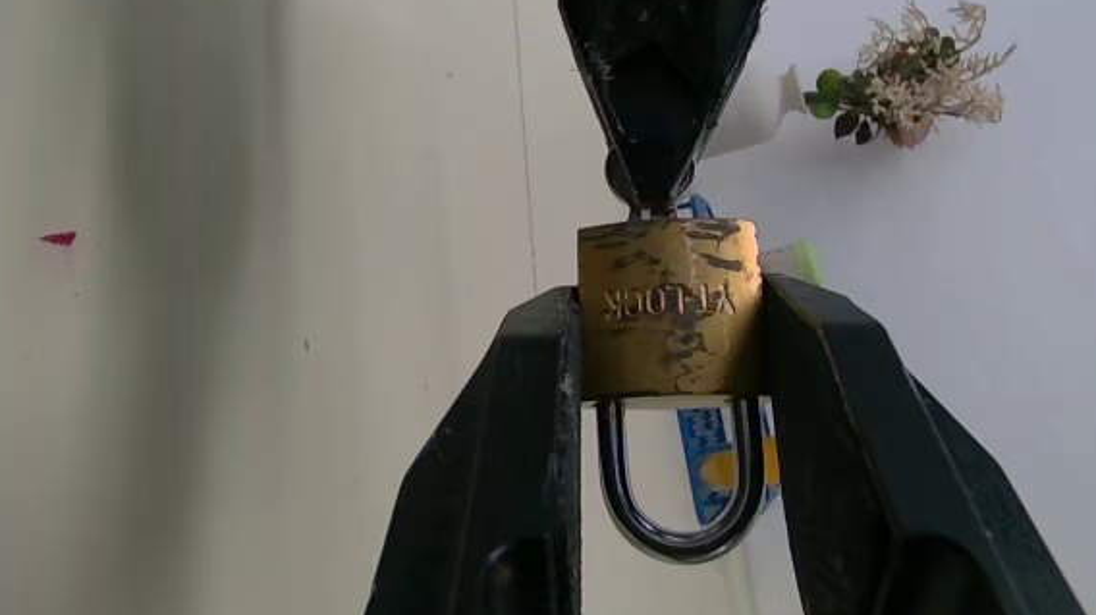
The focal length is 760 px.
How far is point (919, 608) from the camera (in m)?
0.062
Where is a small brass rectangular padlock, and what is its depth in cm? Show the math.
Position in the image: (670, 286)
Opposite edges: (668, 218), (673, 393)
Size in the image = √((673 − 668)² + (393 − 218)²) = 175 px
Actual size ≈ 2.2 cm
Distance from the camera = focal length × actual size ÷ size in the image = 760 × 2.2 ÷ 175 = 9.6 cm
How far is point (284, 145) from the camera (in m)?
0.209
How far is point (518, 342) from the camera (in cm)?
8.1
